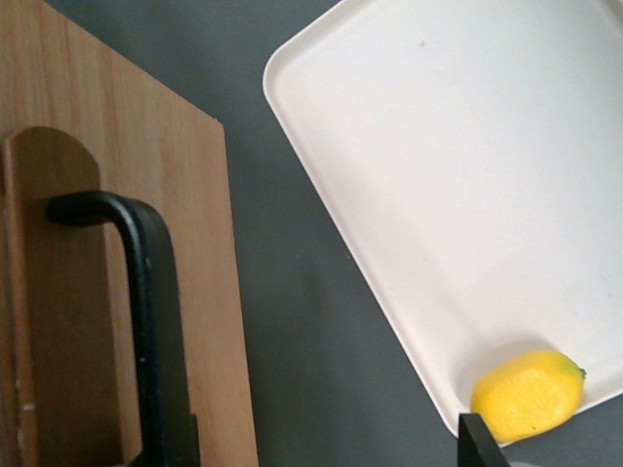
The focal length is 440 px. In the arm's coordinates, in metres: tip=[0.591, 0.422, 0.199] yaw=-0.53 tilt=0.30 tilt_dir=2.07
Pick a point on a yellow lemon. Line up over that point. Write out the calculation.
Yellow lemon: pixel (529, 395)
Going straight down, the gripper lands at: (410, 341)
Gap right in the picture ≈ 0.088 m
Gap up in the picture ≈ -0.031 m
Picture right, in the arm's axes = (cos(yaw), sin(yaw)) = (cos(-0.53), sin(-0.53)) = (0.863, -0.506)
Picture up, in the arm's axes = (-sin(yaw), cos(yaw)) = (0.506, 0.863)
Move = gap right · picture right + gap up · picture up = 0.088 · (0.863, -0.506) + (-0.031) · (0.506, 0.863) = (0.060, -0.071) m
Target = tip + move = (0.591, 0.422) + (0.060, -0.071) = (0.651, 0.351) m
Distance to move = √(0.060² + (-0.071)²) = 0.093 m
Lined up already (within 0.02 m)? 0.093 ≥ 0.02, so no
